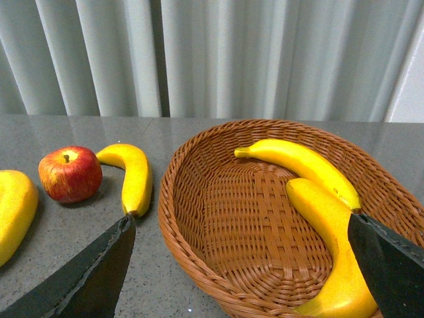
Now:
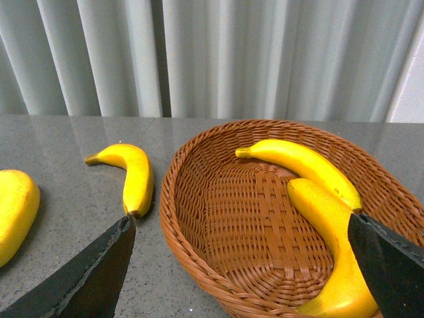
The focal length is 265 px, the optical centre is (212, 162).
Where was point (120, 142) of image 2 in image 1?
[119, 142]
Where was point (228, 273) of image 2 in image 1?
[227, 274]
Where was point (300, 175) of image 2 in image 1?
[299, 175]
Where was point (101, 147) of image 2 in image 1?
[99, 147]
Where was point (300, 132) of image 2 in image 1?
[299, 132]
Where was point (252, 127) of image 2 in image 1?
[251, 127]
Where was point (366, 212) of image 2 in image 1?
[365, 212]
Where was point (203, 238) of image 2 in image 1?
[201, 238]
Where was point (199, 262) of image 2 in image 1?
[197, 262]
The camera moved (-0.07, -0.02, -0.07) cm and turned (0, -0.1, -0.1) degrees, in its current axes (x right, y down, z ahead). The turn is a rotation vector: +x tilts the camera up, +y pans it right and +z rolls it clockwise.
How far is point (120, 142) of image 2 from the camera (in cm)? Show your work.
Same point in image 1: (119, 142)
Lens distortion: small
Corrected for the turn = (119, 142) rotated by (0, 0.1, 0.1) degrees = (120, 142)
Shift in x = 120 - 120 = 0 px, too small to triangulate
Estimated depth ~ 51.7 cm
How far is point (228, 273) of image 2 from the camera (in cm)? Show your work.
Same point in image 1: (227, 274)
Lens distortion: small
Corrected for the turn = (227, 274) rotated by (0, 0.1, 0.1) degrees = (227, 274)
Shift in x = 227 - 228 = -1 px, too small to triangulate
Estimated depth ~ 25.0 cm
